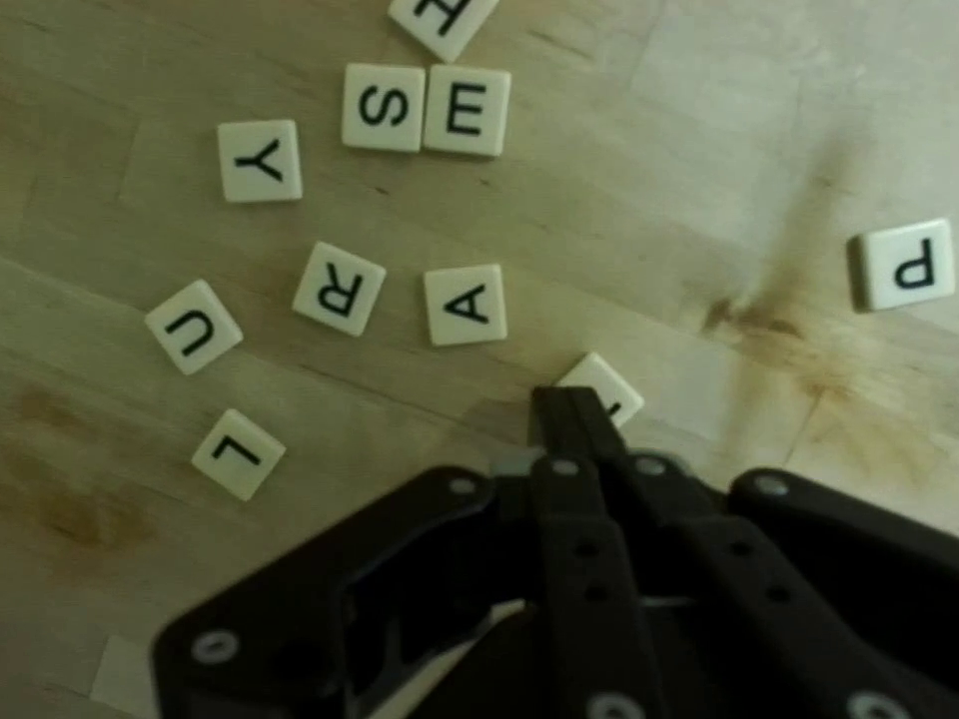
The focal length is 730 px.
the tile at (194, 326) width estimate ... 2cm
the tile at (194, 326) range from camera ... 19cm
